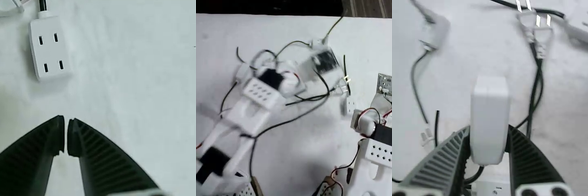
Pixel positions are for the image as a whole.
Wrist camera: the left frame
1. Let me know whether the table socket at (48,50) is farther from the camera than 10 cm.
yes
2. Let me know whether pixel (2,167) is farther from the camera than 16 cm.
no
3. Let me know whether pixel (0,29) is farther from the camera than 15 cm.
yes
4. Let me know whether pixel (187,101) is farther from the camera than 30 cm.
no
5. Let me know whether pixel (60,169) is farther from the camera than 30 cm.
no
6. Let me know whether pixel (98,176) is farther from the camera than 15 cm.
no
